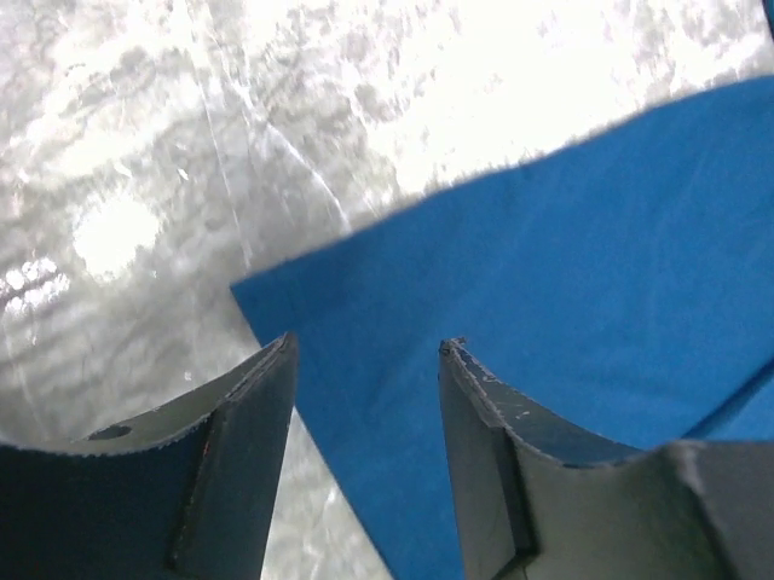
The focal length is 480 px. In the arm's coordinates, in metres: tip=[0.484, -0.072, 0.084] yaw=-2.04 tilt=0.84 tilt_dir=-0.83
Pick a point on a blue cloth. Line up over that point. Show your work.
Blue cloth: pixel (600, 271)
Where the gripper would land: (314, 314)
Error right in the picture: about 0.169 m
Error up in the picture: about 0.018 m
Picture right, in the arm's axes = (cos(yaw), sin(yaw)) = (cos(-2.04), sin(-2.04)) = (-0.452, -0.892)
Picture up, in the arm's axes = (-sin(yaw), cos(yaw)) = (0.892, -0.452)
Move = error right * picture right + error up * picture up = 0.169 * (-0.452, -0.892) + 0.018 * (0.892, -0.452) = (-0.060, -0.159) m
Goal = tip + move = (0.484, -0.072) + (-0.060, -0.159) = (0.424, -0.231) m
Length of the move = sqrt((-0.060)^2 + (-0.159)^2) = 0.170 m
Lined up already (within 0.02 m)? 0.170 >= 0.02, so no
